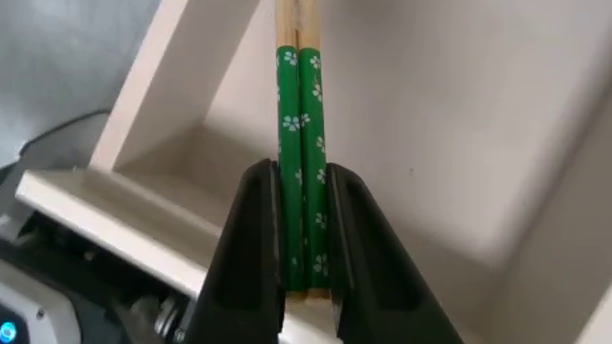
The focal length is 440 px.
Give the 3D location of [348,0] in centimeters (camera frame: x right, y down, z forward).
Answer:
(3.9, -16.2, 42.2)

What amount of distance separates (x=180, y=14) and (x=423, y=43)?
0.752 feet

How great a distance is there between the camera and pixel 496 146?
41.6cm

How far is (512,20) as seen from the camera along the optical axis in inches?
16.06

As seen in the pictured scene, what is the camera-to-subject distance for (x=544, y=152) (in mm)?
410

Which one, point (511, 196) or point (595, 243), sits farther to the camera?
point (511, 196)

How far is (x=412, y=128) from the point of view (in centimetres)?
42.5

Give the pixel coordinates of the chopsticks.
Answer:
[296, 150]

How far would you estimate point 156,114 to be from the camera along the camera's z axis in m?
0.33

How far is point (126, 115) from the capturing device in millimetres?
300

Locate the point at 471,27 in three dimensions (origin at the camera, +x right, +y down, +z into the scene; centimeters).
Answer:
(14.8, -13.1, 41.2)

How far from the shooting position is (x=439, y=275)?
0.43 meters

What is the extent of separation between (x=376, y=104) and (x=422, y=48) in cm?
6.4

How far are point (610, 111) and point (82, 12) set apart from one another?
0.86 metres

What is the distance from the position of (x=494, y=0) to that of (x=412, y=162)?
15.9 centimetres

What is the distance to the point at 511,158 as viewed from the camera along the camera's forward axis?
415mm
